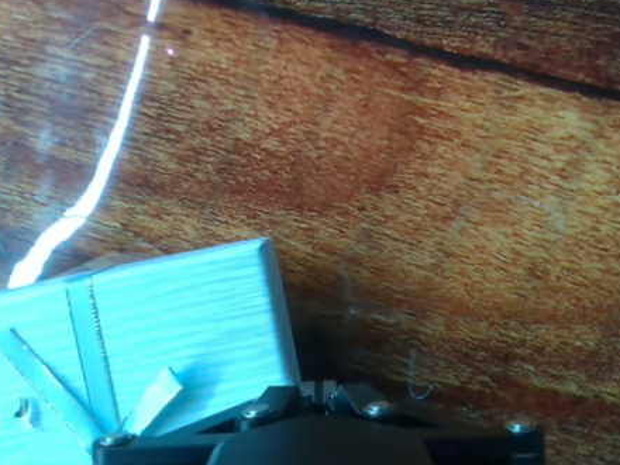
The spot at pixel <66, 430> closer than 0.4 m to the lens? Reply YES or NO.
YES
How far is the spot at pixel <112, 99> from me, looking through this camera (metres)? Digits only.
0.332
The spot at pixel <437, 400> is how far from the spot at pixel <581, 200> (metres)? Digits only.
0.113
Compute the norm of the vector from the spot at pixel <112, 99> to the spot at pixel <403, 334>. Report lengths in metres. Digits only.
0.190
